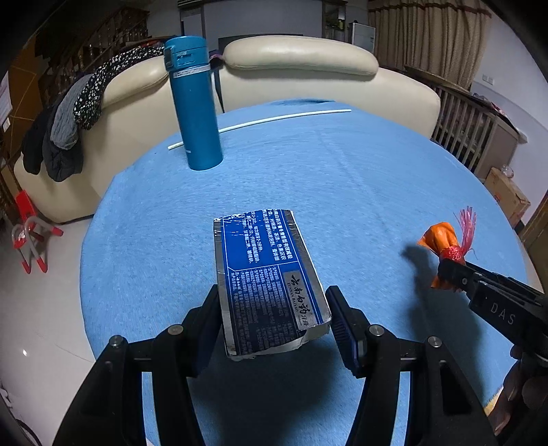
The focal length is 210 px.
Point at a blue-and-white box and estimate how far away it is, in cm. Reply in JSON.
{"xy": [274, 307], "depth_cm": 9.5}
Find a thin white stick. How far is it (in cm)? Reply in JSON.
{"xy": [343, 110], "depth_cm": 56.1}
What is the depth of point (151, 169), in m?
0.36
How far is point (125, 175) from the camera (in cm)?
35.2
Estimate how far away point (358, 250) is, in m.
0.23
